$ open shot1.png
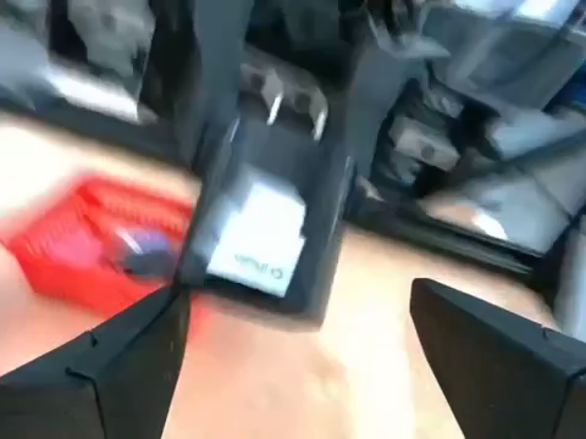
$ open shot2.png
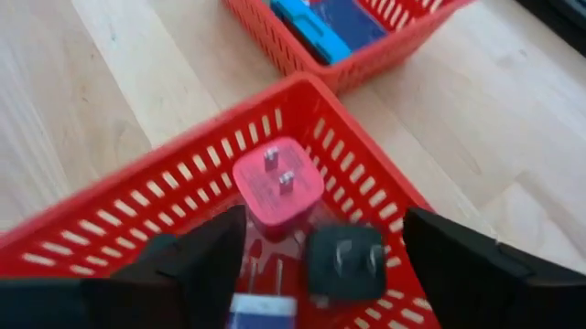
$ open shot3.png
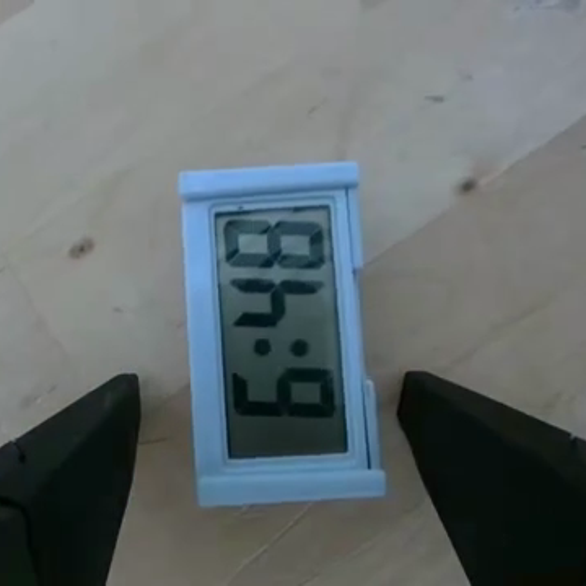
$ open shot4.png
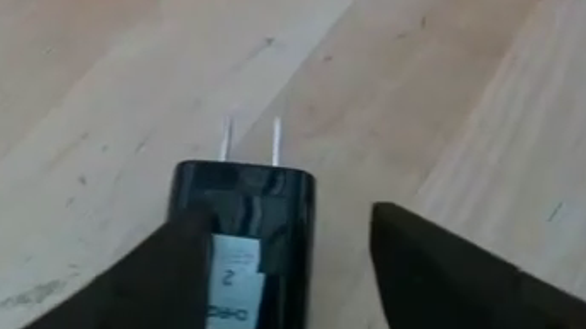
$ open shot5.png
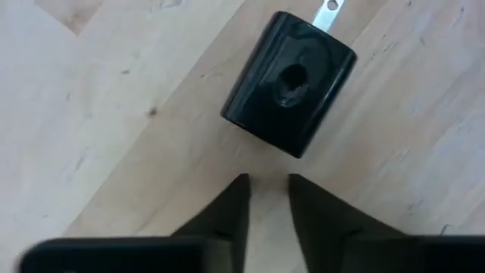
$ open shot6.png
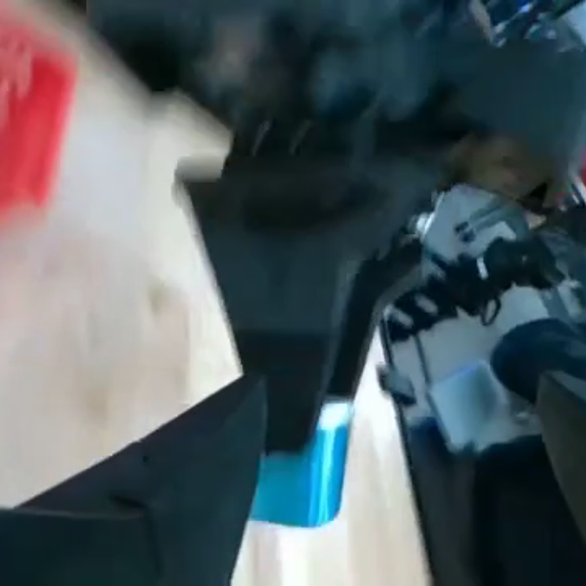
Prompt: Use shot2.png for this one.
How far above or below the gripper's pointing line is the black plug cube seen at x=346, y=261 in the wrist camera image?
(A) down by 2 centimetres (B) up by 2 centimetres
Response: A

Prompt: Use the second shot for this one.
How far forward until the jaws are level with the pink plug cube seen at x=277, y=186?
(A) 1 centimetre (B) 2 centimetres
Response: B

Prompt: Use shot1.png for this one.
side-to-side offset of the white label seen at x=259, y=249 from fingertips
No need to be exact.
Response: Left by 1 centimetre

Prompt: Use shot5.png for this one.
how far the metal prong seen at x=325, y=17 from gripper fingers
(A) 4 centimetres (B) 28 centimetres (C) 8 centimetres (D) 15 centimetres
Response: C

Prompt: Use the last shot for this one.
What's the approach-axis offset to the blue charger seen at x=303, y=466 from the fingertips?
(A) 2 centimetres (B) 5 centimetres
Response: A

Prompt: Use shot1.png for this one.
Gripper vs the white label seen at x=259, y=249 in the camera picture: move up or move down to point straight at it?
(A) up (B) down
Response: A

